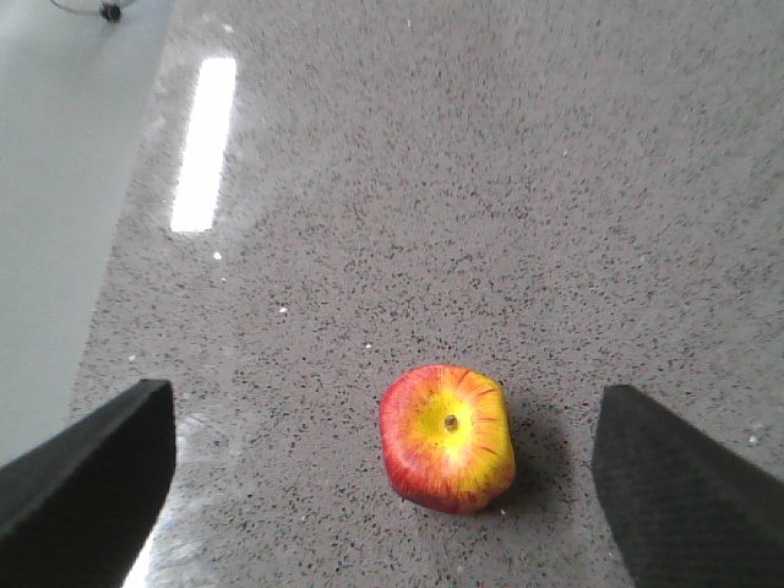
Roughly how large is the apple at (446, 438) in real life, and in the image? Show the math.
True span ~ 6.9 cm
Edges: (436, 365), (457, 513)
Span in the image = sqrt((457 - 436)**2 + (513 - 365)**2) = 149 px
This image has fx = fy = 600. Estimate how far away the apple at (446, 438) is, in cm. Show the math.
Depth = focal length * true span / span in the image = 600 * 6.9 / 149 = 27.8 cm
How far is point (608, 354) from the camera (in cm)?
36.6
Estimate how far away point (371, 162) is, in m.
0.464
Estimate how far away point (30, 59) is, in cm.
195.5
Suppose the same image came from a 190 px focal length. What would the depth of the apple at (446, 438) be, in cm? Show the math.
Depth = focal length * true span / span in the image = 190 * 6.9 / 149 = 8.8 cm
